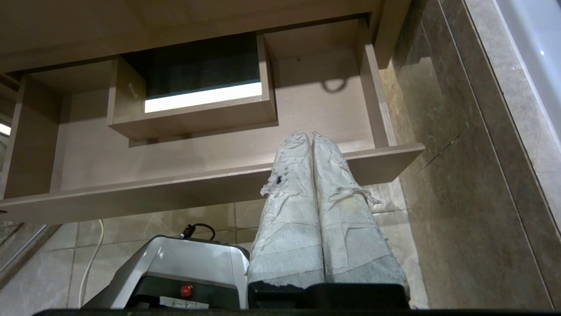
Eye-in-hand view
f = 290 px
Under 0.8 m from the camera, the spot at pixel (470, 97)?
=> Yes
Give me the difference in range between the spot at pixel (139, 171) and the spot at pixel (429, 76), the first being farther. (in m) Roughly is fine. Reply in plain English.
=> I'd say 0.16 m.
Let me check the distance from the spot at pixel (440, 98) to the spot at pixel (139, 171). (in m) Roughly is fine. Reply in plain English.
=> Roughly 0.79 m.
Quick check: how far is the spot at pixel (429, 76) from the spot at pixel (219, 293), in m? Roughly is fine. Reply in plain English.
=> approx 0.72 m
Checking: how far is the spot at pixel (554, 76) from my camera right now, in m? Roughly is fine. Reply in plain English.
=> About 0.42 m from the camera.
